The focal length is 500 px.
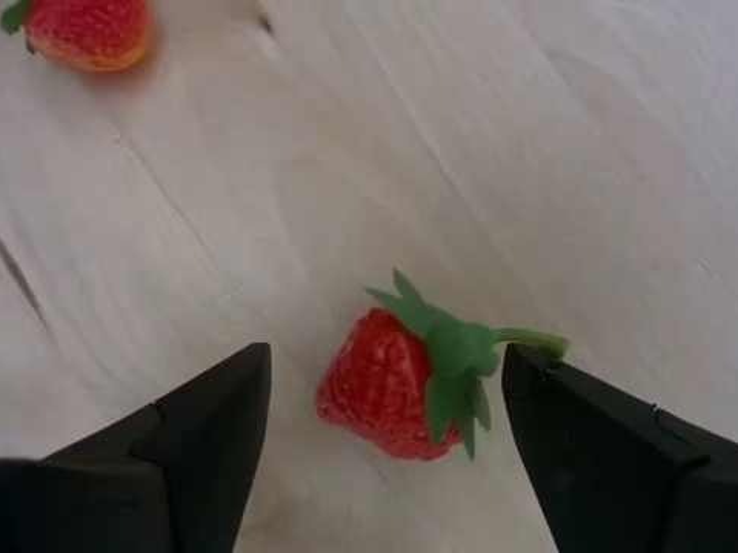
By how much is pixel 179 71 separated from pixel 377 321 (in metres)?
0.081

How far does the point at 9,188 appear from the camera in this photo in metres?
0.121

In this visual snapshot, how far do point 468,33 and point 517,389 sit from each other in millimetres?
86

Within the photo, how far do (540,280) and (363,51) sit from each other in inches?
2.78

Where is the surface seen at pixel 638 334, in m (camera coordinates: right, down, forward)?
(0.064, 0.014, 0.122)

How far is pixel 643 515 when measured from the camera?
2.49 inches

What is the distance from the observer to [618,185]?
0.123 m

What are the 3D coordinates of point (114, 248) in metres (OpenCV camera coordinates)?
(-0.064, -0.007, 0.121)

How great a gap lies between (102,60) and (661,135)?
0.439 ft

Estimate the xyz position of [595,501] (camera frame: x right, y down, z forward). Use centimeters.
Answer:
(3.3, 3.3, 7.3)

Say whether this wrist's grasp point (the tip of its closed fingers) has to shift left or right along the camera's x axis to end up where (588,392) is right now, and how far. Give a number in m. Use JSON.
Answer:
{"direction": "right", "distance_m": 0.030}

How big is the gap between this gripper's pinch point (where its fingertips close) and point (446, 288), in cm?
2.5

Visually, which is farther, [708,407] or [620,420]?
[708,407]

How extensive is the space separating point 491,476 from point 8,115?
0.151 meters

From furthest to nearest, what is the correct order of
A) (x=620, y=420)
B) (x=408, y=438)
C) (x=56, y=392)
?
(x=56, y=392)
(x=408, y=438)
(x=620, y=420)

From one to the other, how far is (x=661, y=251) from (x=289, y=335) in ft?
0.302

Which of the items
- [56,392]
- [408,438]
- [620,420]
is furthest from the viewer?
[56,392]

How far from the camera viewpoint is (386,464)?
120 mm

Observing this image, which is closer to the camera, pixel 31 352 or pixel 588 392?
pixel 588 392

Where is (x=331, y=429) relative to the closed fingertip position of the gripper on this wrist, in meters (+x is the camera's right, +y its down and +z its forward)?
(-0.014, 0.017, 0.011)

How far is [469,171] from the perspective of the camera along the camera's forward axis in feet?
0.402

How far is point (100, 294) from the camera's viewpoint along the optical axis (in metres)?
0.121

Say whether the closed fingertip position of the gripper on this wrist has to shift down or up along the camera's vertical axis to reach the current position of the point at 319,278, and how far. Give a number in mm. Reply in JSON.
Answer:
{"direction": "up", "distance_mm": 20}

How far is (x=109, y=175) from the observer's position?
12.2cm

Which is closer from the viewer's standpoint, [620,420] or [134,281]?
[620,420]

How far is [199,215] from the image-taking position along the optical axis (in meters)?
0.122

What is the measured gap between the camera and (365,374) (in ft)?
0.319
